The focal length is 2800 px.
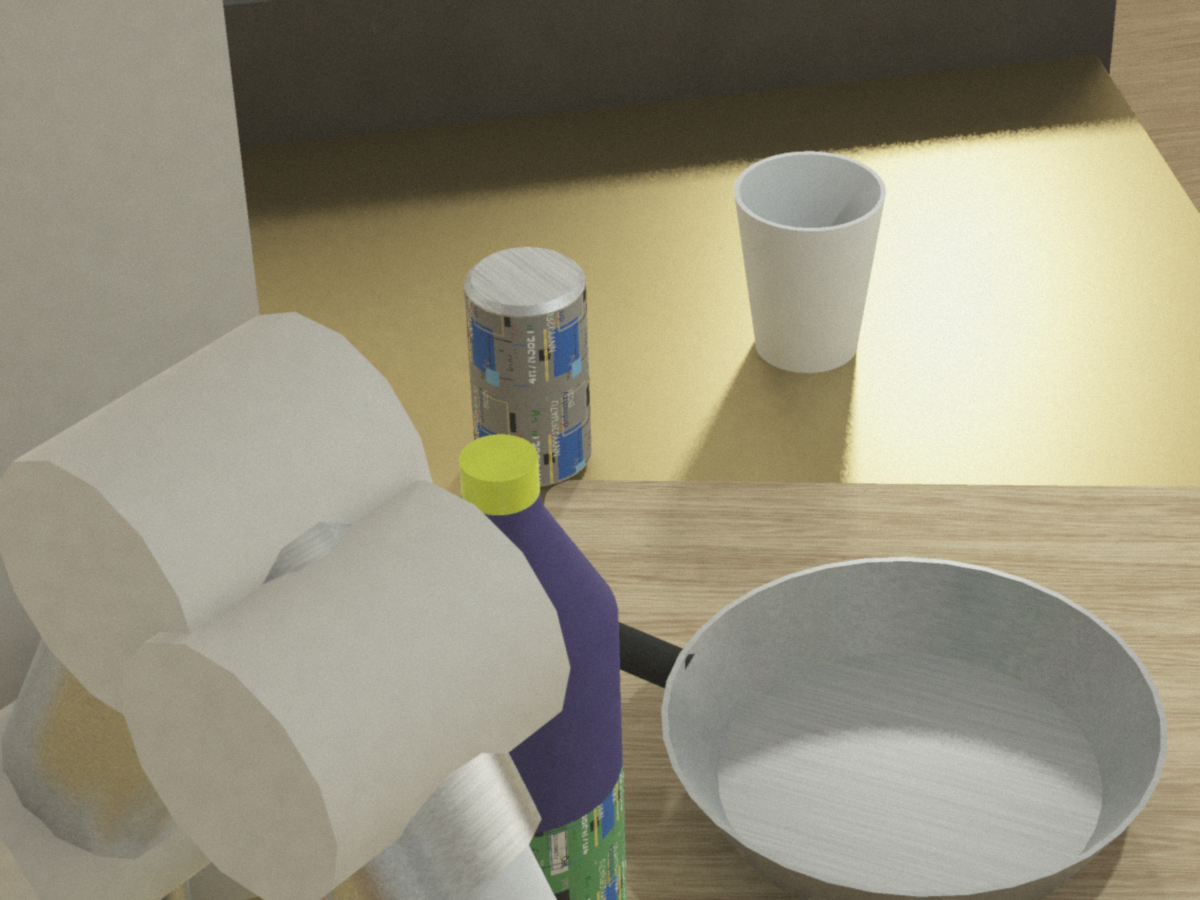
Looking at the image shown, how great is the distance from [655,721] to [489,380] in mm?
228

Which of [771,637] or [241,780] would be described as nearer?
[241,780]

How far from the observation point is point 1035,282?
1.717 metres

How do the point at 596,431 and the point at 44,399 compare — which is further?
the point at 596,431

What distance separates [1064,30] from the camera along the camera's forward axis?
1930 millimetres

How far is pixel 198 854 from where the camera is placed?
1141 millimetres

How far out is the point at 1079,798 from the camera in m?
1.347

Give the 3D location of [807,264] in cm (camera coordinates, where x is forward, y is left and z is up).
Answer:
(158.9, -11.8, 10.5)

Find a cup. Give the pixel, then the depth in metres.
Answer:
[808, 264], 1.589 metres

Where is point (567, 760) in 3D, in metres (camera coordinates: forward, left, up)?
(1.107, 0.013, -0.123)

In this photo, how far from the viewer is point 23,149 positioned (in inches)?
41.60

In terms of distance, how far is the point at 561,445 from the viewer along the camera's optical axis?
5.073 feet

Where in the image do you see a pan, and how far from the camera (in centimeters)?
[908, 730], 138.9 centimeters

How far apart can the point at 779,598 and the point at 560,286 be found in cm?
21.5

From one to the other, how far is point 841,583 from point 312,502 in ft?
1.812

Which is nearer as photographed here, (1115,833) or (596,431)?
(1115,833)

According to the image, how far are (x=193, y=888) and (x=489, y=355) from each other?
1.168 ft

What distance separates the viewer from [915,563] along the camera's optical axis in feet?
4.694

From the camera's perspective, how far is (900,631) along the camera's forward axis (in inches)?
56.51
